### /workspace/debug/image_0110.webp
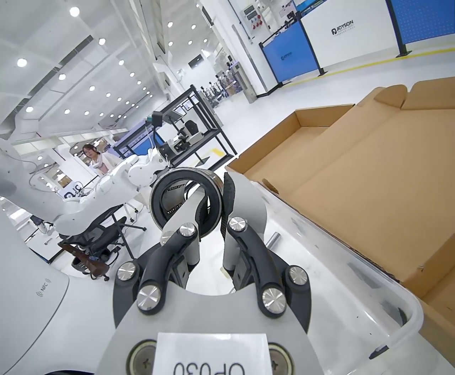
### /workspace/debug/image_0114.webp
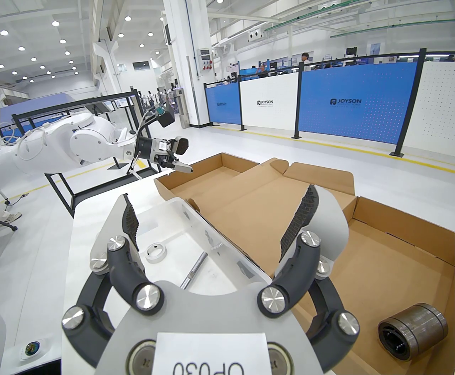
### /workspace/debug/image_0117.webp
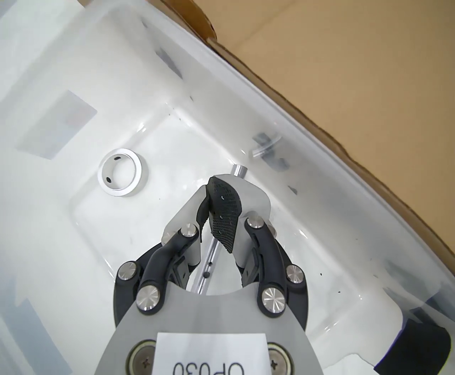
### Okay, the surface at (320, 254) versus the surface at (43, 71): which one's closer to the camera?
the surface at (43, 71)

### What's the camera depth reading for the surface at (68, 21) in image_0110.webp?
around 2.58 meters

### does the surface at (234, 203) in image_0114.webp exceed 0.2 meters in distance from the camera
yes

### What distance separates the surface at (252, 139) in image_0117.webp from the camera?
around 0.11 meters

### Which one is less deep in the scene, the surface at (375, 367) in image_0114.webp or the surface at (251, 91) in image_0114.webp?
the surface at (375, 367) in image_0114.webp

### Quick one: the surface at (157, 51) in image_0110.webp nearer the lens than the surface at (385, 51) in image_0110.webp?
no

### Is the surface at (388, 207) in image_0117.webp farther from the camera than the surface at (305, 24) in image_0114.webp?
no

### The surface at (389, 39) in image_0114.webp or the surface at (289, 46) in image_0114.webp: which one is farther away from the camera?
the surface at (289, 46) in image_0114.webp

